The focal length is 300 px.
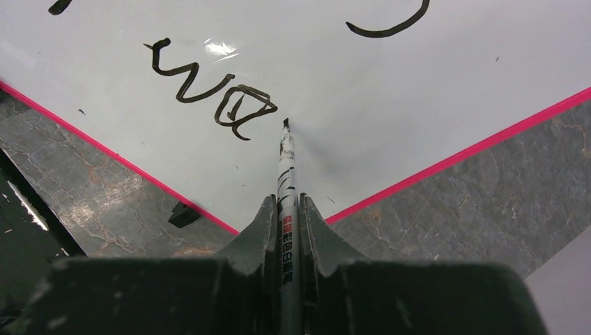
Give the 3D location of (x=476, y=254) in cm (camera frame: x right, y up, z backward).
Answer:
(26.3, -12.3, -43.0)

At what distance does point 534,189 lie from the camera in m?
0.447

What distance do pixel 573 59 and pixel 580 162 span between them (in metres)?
0.472

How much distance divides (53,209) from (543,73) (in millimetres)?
339

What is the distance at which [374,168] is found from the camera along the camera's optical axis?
19.6 centimetres

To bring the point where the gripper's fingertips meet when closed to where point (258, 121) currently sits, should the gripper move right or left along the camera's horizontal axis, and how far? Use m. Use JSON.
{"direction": "left", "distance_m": 0.020}

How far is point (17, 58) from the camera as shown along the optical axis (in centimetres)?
18.0

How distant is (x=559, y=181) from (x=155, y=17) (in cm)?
58.6

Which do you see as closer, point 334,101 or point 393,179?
point 334,101

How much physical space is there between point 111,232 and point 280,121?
189 mm

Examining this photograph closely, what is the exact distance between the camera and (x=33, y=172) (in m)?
0.233

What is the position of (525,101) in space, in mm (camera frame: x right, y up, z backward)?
(118, 34, -152)

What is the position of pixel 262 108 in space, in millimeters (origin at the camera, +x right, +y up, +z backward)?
(-19, 35, -178)

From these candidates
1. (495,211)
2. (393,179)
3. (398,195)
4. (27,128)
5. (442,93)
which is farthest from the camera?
(495,211)

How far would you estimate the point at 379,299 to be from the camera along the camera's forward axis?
3.2 centimetres

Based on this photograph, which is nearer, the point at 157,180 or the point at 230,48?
the point at 230,48

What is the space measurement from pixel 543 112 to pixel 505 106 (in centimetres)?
1.9

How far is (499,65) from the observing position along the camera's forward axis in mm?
143

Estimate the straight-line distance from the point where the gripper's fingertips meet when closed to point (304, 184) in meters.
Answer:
0.066

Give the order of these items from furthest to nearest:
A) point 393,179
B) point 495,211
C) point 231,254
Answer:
point 495,211 → point 393,179 → point 231,254

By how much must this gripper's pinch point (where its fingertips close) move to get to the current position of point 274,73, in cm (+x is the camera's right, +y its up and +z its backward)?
(-0.9, 6.8, -1.3)

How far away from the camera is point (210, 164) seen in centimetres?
21.6

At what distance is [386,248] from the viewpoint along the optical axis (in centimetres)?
36.9

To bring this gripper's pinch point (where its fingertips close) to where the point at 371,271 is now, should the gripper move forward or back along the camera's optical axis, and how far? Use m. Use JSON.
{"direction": "back", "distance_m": 0.116}

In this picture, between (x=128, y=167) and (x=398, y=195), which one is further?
(x=398, y=195)

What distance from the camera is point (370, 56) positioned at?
14.9cm

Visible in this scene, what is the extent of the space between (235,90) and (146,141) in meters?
0.083
